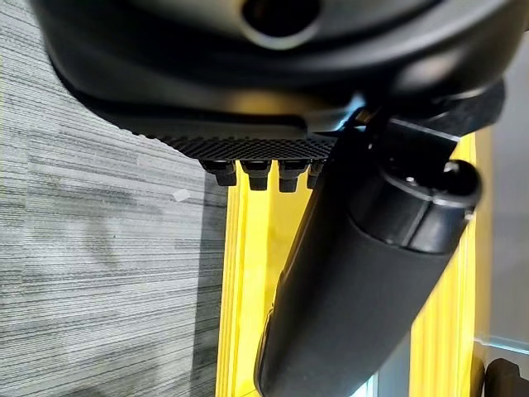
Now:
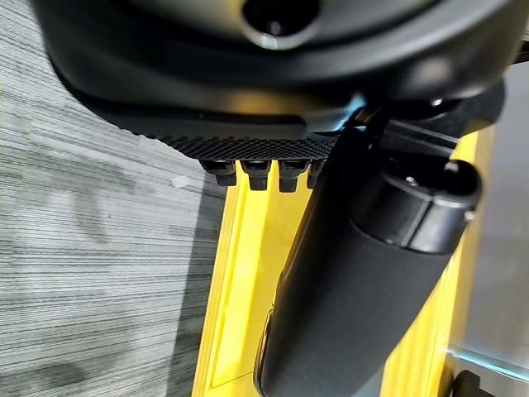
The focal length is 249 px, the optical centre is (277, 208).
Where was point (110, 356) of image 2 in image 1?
[129, 376]
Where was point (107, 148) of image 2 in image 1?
[105, 169]
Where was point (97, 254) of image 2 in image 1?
[105, 275]
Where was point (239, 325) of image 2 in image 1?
[254, 333]
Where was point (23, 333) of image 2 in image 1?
[40, 361]
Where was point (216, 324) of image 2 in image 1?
[230, 334]
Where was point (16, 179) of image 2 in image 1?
[18, 208]
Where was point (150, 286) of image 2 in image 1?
[161, 302]
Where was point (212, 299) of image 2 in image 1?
[225, 310]
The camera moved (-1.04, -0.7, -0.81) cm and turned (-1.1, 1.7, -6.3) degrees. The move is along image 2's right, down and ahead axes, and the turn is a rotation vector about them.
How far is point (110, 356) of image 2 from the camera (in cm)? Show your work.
Same point in image 1: (129, 376)
Lens distortion: small
With the camera's turn undone = (129, 376) rotated by (1.1, -1.7, 6.3) degrees = (103, 355)
Parallax in x = 103 - 110 = -7 px, too small to triangulate
Depth ~ 55.3 cm
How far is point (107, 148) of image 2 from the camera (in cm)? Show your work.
Same point in image 1: (105, 169)
Lens distortion: small
With the camera's turn undone = (105, 169) rotated by (1.1, -1.7, 6.3) degrees = (99, 144)
Parallax in x = 99 - 107 = -8 px, too small to triangulate
Depth ~ 52.3 cm
